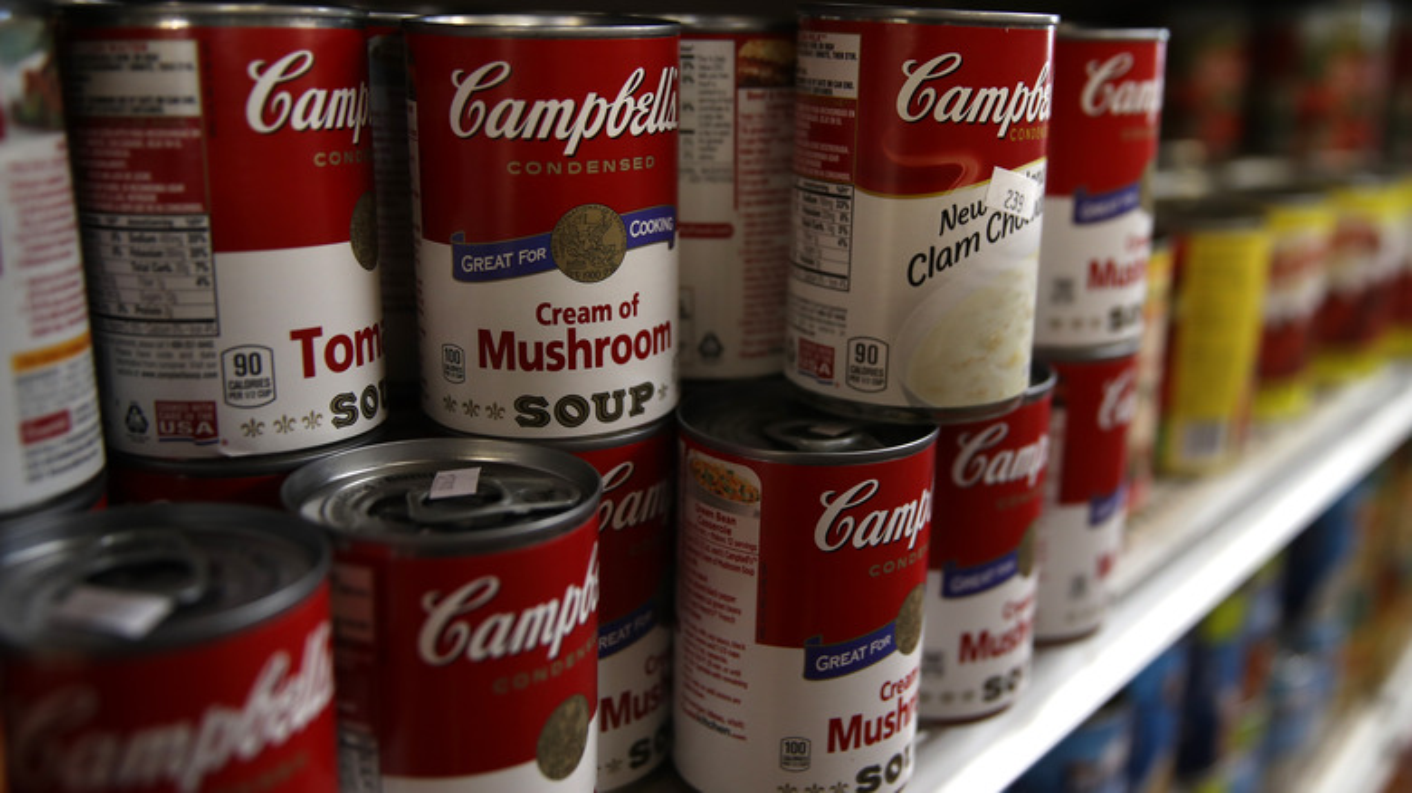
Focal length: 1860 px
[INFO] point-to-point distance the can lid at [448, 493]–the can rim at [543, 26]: 0.11 m
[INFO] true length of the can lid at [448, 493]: 0.07 m
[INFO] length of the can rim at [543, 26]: 0.06 m
